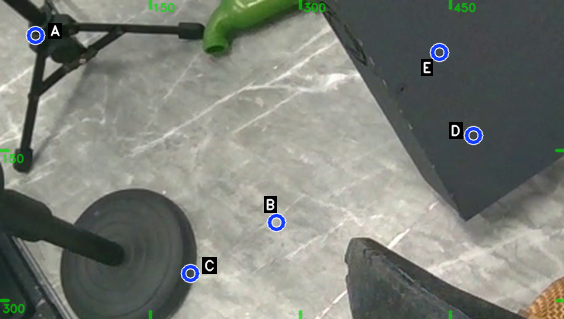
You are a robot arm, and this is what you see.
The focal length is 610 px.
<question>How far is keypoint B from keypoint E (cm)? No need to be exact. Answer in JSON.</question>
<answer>{"answer_cm": 18}</answer>
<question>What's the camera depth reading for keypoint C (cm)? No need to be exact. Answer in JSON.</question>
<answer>{"answer_cm": 42}</answer>
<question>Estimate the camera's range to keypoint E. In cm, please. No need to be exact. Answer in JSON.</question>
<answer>{"answer_cm": 29}</answer>
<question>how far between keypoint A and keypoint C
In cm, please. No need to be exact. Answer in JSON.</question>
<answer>{"answer_cm": 23}</answer>
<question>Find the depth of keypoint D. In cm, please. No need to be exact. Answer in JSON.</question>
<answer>{"answer_cm": 32}</answer>
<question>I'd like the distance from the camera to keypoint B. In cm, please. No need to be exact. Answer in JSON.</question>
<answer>{"answer_cm": 42}</answer>
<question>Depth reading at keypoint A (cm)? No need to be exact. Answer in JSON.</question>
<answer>{"answer_cm": 47}</answer>
